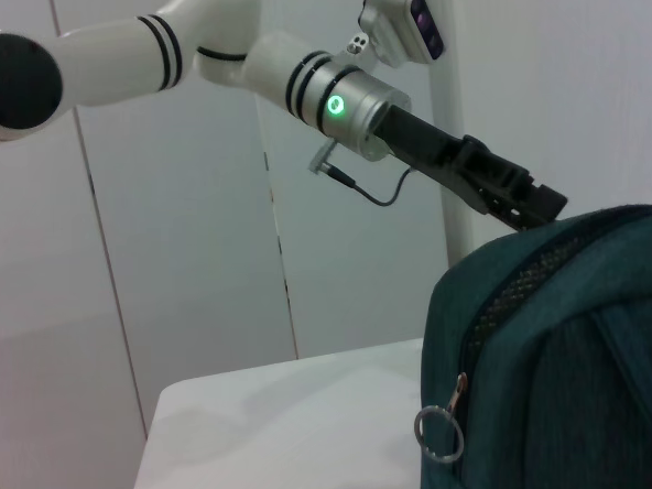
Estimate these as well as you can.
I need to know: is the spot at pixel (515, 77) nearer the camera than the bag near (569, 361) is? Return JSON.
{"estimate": false}
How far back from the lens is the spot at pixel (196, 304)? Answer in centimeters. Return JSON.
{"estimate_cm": 161.0}
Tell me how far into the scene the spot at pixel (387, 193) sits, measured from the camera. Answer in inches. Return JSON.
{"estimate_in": 57.6}
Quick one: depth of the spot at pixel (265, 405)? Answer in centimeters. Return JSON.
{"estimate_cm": 70.0}
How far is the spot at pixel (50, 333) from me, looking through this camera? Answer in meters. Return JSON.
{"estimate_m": 1.636}
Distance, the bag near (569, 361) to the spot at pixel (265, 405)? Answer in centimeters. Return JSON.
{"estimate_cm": 45.6}
